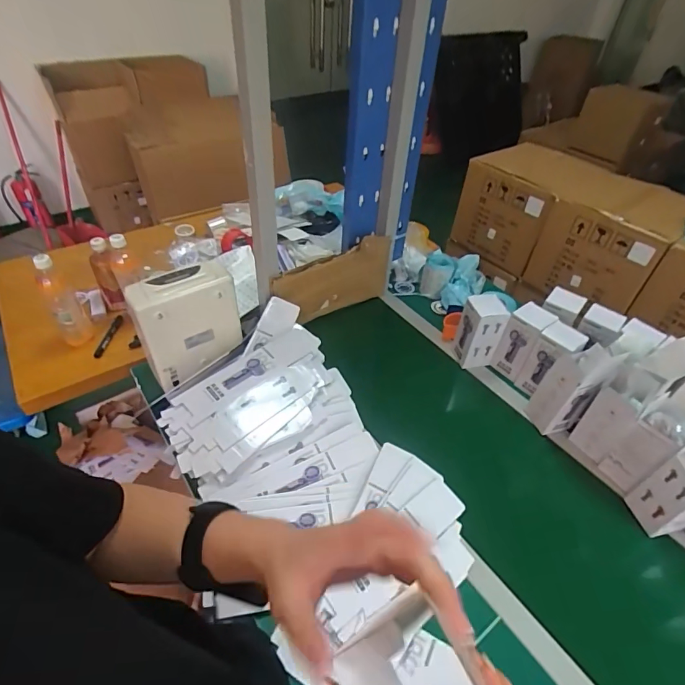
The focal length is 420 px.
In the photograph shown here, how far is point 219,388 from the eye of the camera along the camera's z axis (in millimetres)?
789

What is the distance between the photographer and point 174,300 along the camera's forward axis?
77.5cm

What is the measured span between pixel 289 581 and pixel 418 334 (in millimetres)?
869

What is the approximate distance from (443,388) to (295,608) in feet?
2.820

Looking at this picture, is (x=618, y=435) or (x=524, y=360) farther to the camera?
(x=524, y=360)

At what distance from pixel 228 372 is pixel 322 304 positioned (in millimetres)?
345

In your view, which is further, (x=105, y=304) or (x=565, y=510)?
(x=105, y=304)

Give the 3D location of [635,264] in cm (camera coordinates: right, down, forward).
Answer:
(93.5, -25.0, 134.5)

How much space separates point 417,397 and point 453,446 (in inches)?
6.09

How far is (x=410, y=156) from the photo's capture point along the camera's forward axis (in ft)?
3.198

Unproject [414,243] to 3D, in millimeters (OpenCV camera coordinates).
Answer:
(227, -314, 1341)

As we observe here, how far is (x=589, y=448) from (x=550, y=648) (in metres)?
0.368

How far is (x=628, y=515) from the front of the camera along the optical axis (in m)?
0.794

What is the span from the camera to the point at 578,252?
4.791 ft

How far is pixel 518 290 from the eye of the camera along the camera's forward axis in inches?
66.42

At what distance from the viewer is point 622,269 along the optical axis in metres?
1.389

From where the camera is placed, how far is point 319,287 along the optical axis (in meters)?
1.029

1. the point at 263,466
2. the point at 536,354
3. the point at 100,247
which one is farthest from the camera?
the point at 100,247

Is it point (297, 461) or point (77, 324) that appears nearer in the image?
point (297, 461)

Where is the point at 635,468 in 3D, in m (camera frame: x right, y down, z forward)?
(0.528, 0.227, 0.760)

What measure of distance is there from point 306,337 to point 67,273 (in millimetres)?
735

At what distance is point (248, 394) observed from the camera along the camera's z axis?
0.790 m

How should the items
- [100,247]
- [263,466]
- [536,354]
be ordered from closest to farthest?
[263,466]
[536,354]
[100,247]
